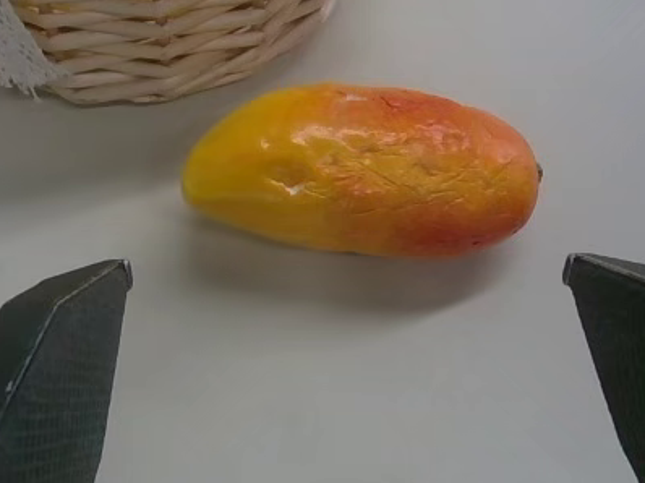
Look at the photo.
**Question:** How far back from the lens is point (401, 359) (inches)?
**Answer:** It's 8.0 inches away.

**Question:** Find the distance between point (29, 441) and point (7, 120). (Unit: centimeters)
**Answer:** Straight line: 20.3 centimeters.

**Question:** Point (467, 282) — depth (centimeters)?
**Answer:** The depth is 21.8 centimeters.

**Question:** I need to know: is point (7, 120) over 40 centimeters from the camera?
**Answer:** no

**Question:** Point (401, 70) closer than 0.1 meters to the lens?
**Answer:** no

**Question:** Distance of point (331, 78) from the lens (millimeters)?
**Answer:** 259 millimeters.

